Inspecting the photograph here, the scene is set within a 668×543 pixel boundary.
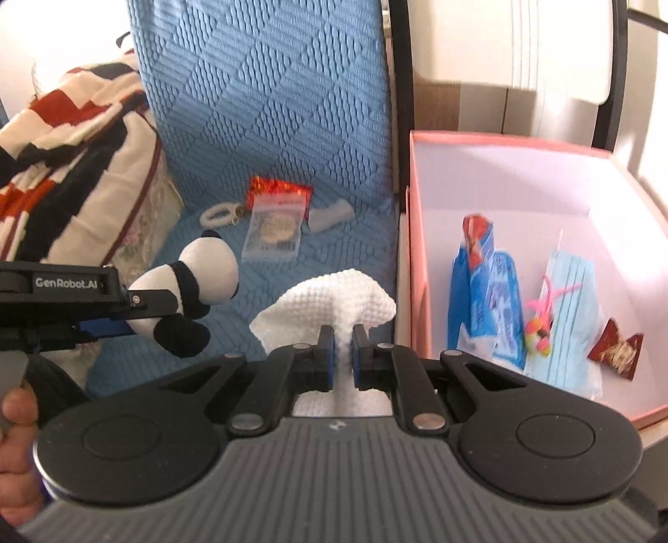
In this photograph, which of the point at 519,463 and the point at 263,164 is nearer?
the point at 519,463

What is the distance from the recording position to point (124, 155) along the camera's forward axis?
381 mm

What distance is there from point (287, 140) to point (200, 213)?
0.201m

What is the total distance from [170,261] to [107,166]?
0.191m

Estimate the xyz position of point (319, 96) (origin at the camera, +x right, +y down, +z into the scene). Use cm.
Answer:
(-2.2, -18.5, 31.3)

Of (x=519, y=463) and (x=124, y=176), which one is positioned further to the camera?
(x=124, y=176)

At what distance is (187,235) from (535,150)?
1.771ft

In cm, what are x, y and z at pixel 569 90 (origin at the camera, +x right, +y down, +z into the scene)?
(27.1, -20.0, 24.8)

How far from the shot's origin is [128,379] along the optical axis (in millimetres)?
316

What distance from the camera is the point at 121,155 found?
0.378 meters

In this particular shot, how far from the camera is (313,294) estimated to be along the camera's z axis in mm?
132

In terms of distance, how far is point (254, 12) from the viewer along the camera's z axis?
0.819 feet

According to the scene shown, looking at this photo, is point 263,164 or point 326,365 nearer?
point 326,365

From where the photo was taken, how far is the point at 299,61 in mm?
287

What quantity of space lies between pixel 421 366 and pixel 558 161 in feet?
1.272

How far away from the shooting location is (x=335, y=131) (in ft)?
1.124

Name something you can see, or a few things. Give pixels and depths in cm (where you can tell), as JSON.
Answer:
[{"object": "white waffle-weave cloth", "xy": [330, 301], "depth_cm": 12.9}, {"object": "dark red wrapper", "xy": [616, 349]}, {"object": "light blue face mask", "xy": [572, 293], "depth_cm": 31.3}, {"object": "blue patterned packet", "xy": [489, 301]}]

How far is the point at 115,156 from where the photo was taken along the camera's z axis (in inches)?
14.66
